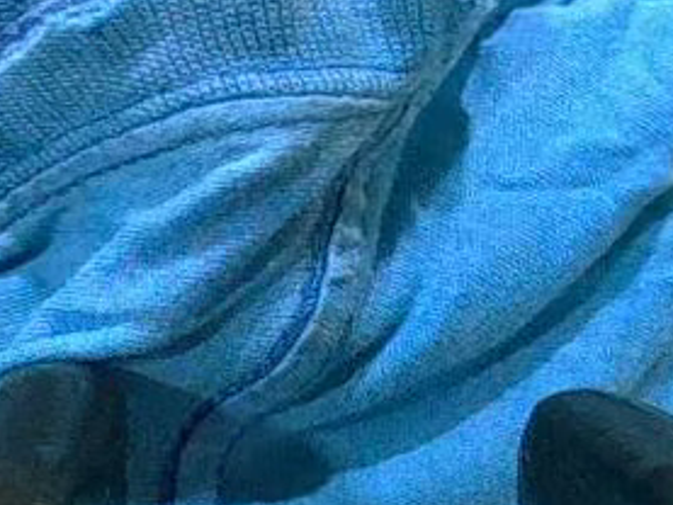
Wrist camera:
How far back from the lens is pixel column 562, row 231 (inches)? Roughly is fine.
5
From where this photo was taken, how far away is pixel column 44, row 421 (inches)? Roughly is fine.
3
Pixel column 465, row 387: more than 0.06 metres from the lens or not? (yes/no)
yes
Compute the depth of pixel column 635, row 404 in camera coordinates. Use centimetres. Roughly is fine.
9
